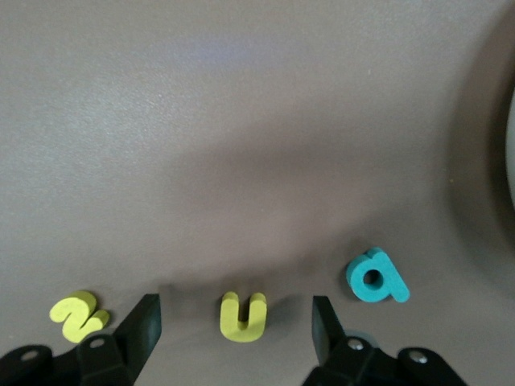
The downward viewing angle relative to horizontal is 81°.
